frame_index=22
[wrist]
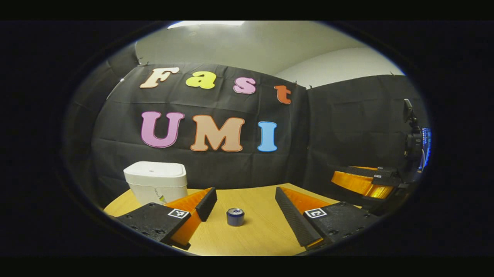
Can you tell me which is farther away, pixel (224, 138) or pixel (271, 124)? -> pixel (271, 124)
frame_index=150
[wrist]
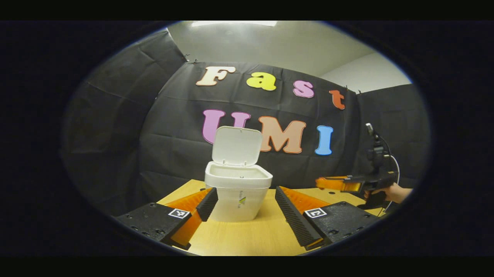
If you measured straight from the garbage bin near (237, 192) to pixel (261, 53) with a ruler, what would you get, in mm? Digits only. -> 2039
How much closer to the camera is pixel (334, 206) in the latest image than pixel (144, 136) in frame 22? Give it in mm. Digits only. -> 524
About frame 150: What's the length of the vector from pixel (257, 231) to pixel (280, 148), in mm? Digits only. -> 609
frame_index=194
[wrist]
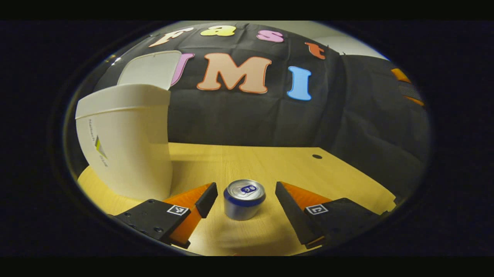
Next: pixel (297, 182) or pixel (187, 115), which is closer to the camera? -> pixel (297, 182)
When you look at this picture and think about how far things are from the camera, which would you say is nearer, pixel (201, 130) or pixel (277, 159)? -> pixel (277, 159)
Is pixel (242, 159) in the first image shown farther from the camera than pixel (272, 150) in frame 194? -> Yes
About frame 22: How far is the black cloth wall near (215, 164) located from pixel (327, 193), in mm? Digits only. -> 959
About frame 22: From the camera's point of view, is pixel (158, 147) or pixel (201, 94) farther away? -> pixel (201, 94)
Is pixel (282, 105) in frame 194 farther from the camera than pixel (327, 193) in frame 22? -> No
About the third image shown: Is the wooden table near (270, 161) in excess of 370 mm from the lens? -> Yes
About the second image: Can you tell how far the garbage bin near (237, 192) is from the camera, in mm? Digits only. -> 328
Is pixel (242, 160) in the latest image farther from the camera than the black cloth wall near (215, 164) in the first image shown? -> No
